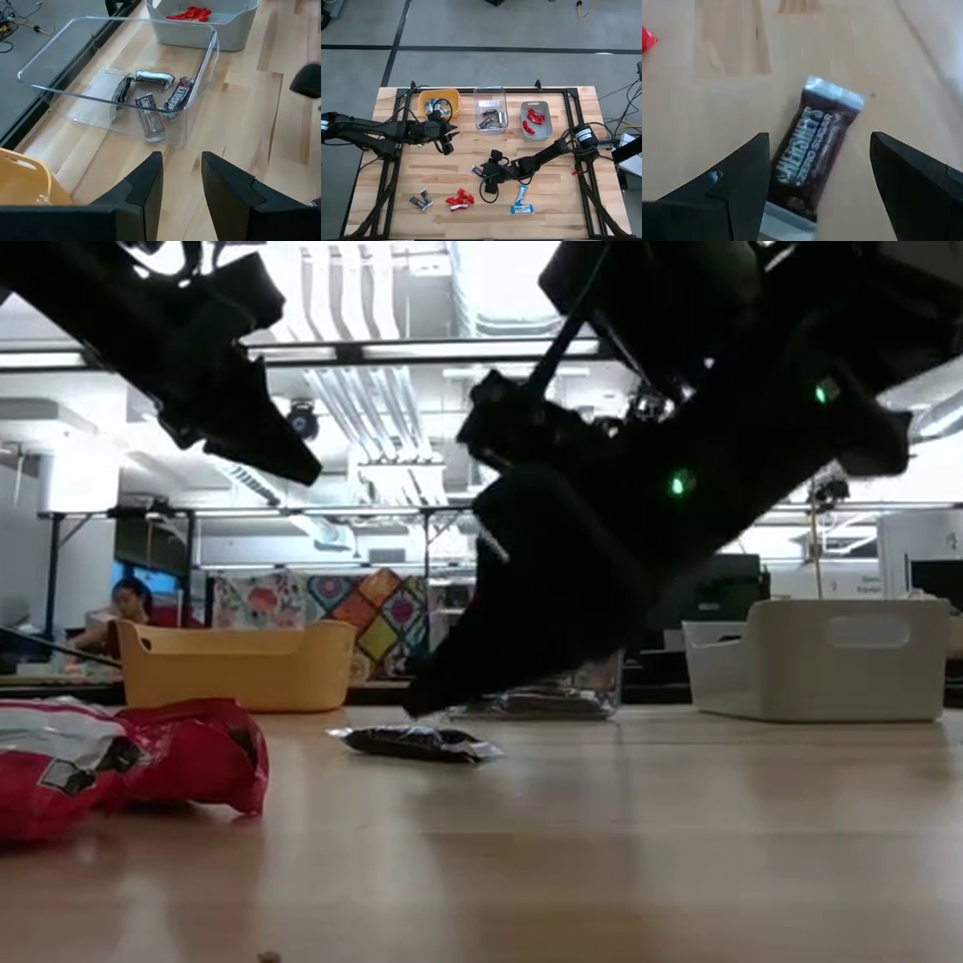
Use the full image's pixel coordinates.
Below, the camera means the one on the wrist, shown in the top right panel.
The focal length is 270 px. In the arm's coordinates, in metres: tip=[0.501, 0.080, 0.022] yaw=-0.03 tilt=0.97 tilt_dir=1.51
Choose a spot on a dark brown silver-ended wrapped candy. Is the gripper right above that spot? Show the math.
Dark brown silver-ended wrapped candy: at (810, 152)
Where the gripper would land: (825, 158)
Gap right in the picture ≈ -0.006 m
Gap up in the picture ≈ 0.003 m
Picture right, in the arm's axes = (cos(yaw), sin(yaw)) = (cos(-0.03), sin(-0.03)) = (1.000, -0.030)
Picture up, in the arm's axes = (-sin(yaw), cos(yaw)) = (0.030, 1.000)
Move = gap right · picture right + gap up · picture up = -0.006 · (1.000, -0.030) + 0.003 · (0.030, 1.000) = (-0.006, 0.003) m
Goal = tip + move = (0.501, 0.080) + (-0.006, 0.003) = (0.495, 0.083) m
Length of the move = √((-0.006)² + 0.003²) = 0.007 m
Lined up (within 0.02 m)? 0.007 < 0.02, so yes
